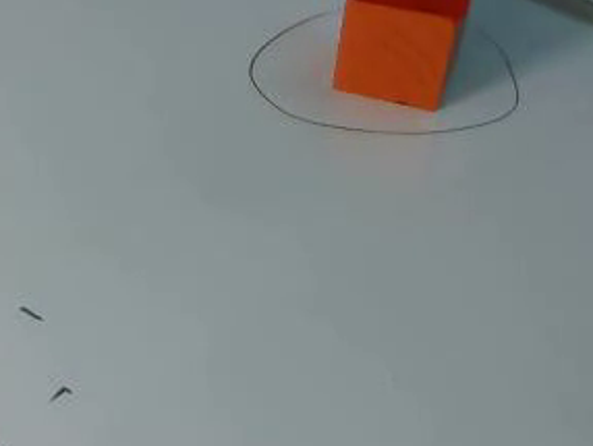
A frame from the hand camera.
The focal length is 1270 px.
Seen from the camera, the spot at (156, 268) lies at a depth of 518 mm.
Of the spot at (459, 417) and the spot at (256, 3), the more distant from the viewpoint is the spot at (256, 3).
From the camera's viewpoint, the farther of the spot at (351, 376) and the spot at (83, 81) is the spot at (83, 81).
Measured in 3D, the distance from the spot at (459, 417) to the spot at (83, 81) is 249 mm.
